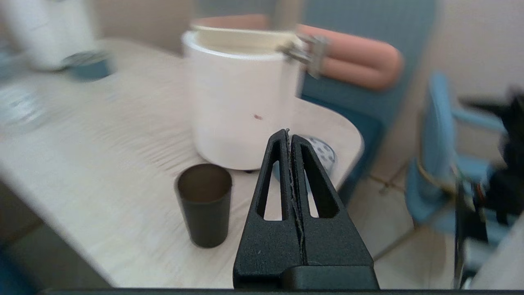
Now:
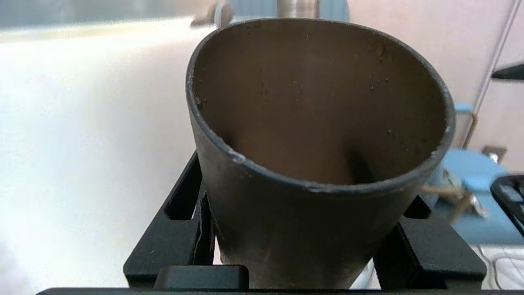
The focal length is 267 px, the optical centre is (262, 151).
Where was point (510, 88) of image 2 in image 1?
out of view
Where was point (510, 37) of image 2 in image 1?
out of view
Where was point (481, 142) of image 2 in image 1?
out of view
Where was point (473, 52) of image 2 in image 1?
out of view
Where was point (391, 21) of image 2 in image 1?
[474, 33]
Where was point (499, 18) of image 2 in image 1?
out of view
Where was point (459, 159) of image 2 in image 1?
hidden
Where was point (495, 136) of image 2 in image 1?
out of view
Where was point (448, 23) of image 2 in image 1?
out of view
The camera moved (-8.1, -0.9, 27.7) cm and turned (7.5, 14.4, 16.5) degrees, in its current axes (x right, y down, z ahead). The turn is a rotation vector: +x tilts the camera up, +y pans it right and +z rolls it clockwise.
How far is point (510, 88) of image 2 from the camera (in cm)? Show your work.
Match in image 1: out of view, so can't triangulate
Depth by eye: about 105.7 cm
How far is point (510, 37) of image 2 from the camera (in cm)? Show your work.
Match in image 1: out of view, so can't triangulate
Depth by eye: about 97.2 cm
